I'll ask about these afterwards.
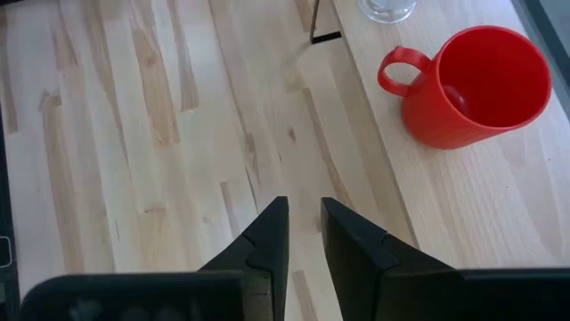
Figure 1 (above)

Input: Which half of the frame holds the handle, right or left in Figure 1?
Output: Right
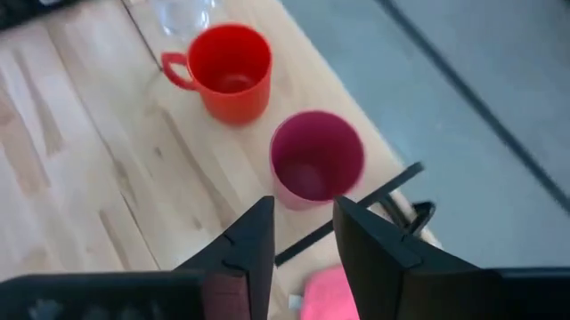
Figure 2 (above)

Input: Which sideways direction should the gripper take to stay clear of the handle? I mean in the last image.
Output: Right
